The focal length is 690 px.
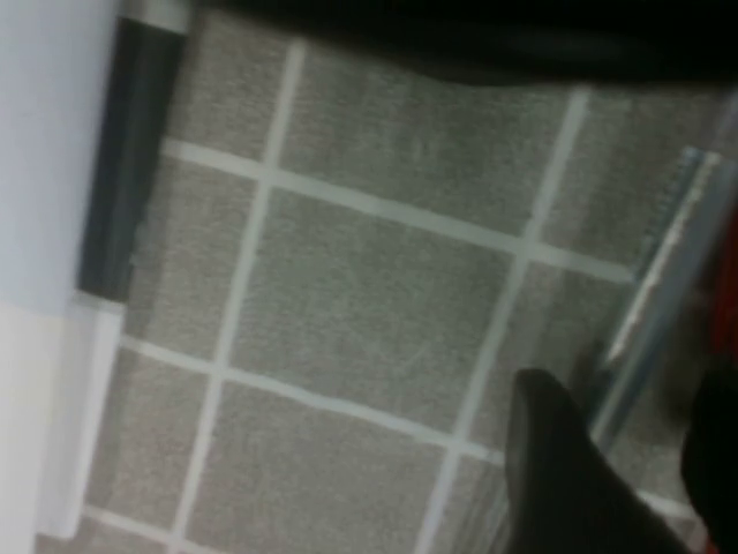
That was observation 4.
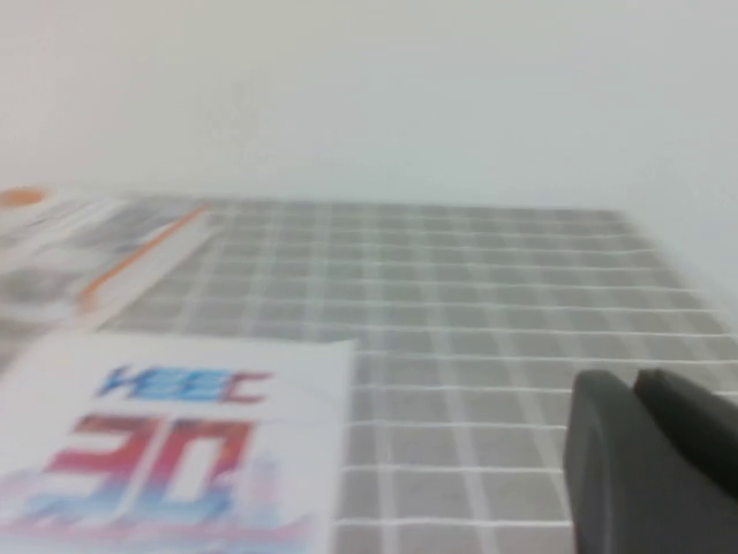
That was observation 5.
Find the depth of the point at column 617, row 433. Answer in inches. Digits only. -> 3.6
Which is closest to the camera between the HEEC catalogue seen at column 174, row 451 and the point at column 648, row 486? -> point at column 648, row 486
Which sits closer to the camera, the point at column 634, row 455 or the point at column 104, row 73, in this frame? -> point at column 634, row 455
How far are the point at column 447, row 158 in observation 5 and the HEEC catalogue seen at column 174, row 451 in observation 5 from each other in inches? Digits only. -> 18.0
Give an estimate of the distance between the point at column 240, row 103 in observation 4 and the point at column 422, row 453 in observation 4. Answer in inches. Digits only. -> 3.1
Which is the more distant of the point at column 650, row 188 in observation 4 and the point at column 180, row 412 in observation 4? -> point at column 180, row 412 in observation 4
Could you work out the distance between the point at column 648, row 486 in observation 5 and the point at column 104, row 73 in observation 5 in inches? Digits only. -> 27.6
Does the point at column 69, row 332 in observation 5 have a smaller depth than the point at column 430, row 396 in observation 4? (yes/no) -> No
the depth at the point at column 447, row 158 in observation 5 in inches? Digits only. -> 28.7
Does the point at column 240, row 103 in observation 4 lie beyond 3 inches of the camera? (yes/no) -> Yes
